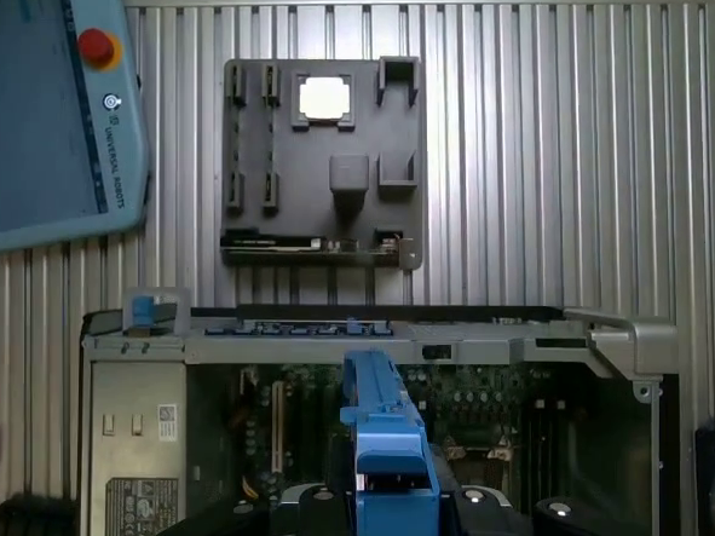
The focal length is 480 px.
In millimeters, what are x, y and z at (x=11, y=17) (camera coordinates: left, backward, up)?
(339, -458, 246)

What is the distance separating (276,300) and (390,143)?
19.9 centimetres

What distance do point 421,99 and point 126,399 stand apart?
1.288 feet

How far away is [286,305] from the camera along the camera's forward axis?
1.563ft

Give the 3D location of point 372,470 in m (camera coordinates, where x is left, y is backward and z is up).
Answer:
(-0.003, -0.103, -0.044)

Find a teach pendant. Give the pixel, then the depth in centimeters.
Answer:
(35, 111), 45.9 centimeters

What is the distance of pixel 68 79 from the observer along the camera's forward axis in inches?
17.99

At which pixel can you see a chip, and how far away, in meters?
(323,98), 0.477 meters

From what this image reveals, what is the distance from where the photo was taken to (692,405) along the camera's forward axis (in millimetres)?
495

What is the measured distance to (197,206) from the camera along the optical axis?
0.491 metres

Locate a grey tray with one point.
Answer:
(327, 172)

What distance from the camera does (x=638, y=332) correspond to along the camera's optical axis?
331 millimetres

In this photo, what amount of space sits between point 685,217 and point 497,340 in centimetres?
32.0

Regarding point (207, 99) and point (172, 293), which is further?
point (207, 99)

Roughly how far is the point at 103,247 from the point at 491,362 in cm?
40.3

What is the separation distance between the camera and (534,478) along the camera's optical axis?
1.554ft

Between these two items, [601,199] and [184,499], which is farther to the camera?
[601,199]

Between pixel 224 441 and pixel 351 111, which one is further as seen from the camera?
pixel 351 111

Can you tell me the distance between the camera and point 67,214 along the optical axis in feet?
1.508

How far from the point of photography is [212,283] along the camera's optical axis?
0.488 meters
